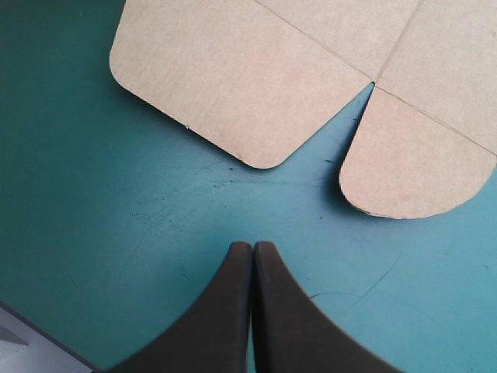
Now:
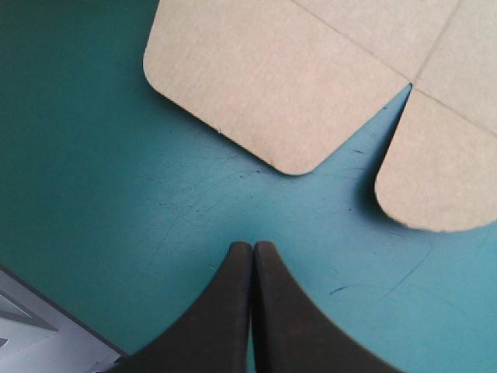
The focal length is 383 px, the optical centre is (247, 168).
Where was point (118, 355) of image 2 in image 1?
[90, 370]
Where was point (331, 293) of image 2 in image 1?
hidden
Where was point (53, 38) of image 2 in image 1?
[22, 46]
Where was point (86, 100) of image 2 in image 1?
[56, 109]
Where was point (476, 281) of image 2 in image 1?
[441, 286]
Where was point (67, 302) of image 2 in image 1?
[35, 316]
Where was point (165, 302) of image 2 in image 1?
[136, 314]
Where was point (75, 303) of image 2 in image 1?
[43, 317]
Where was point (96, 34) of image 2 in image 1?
[67, 42]
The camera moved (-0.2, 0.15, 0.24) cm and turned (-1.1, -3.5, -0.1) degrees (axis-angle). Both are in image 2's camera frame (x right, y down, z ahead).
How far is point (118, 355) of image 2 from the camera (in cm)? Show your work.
Match in image 1: (90, 370)
Lens distortion: small
With the camera's turn undone = (90, 370) rotated by (1.1, 3.5, 0.1) degrees = (118, 356)
Parallax in y = 356 - 355 = 1 px, too small to triangulate
Depth by eye ≈ 24.7 cm
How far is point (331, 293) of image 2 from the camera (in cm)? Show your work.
Match in image 1: hidden, so can't triangulate
Depth by eye ≈ 24.3 cm
